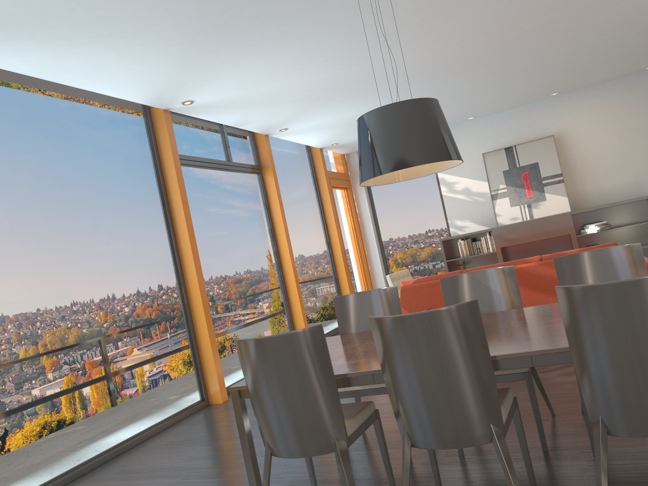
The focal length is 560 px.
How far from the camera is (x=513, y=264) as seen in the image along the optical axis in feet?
17.8

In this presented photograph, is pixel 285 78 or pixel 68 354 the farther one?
pixel 285 78

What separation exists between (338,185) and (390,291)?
6557mm

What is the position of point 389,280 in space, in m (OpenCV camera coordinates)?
(0.94, 0.60, 8.04)

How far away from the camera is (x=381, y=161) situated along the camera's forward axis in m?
2.83

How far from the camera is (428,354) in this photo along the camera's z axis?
223cm

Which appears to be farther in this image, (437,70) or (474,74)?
(474,74)

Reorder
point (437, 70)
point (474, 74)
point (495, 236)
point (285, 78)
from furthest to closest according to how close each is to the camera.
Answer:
point (495, 236)
point (474, 74)
point (437, 70)
point (285, 78)

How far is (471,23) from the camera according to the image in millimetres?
5340

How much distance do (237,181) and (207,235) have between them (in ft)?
3.78

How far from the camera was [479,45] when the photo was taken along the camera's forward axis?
19.9 ft

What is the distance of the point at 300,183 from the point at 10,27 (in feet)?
19.2

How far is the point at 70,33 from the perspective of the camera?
3.91m

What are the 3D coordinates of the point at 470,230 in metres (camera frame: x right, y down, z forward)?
(2.68, -0.14, 10.25)

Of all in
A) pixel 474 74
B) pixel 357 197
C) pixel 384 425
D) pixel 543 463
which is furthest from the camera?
pixel 357 197

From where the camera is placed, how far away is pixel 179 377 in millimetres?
5597

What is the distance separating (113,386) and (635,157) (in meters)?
8.56

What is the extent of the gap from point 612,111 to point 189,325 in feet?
25.1

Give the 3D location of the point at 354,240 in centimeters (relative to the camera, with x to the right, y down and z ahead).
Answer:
(59, 4, 1075)

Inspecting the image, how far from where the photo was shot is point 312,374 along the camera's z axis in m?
2.50

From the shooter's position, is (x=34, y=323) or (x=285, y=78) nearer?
(x=34, y=323)

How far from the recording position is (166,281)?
18.7 feet

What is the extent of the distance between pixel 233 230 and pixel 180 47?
9.63 feet
